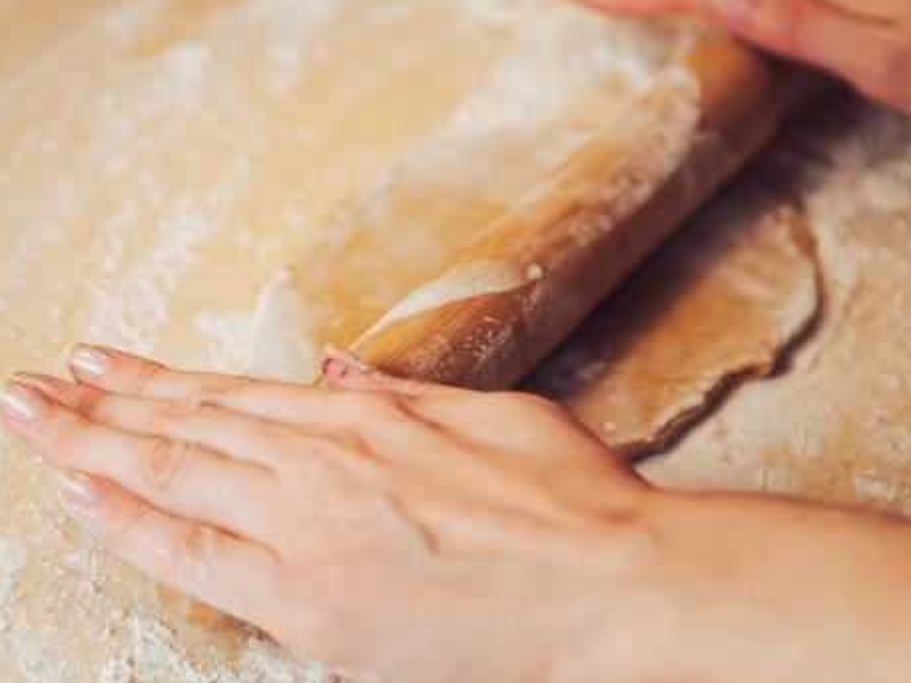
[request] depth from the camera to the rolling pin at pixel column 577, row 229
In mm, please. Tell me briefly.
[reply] 651 mm.
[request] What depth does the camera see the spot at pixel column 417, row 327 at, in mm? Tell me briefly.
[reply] 606 mm.
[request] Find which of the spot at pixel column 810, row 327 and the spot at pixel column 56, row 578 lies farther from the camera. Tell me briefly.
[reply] The spot at pixel column 810, row 327, by depth.
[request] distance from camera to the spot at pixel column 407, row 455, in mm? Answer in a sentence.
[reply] The depth is 542 mm.
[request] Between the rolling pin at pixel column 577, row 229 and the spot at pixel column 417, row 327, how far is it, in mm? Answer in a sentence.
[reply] My estimate is 75 mm.
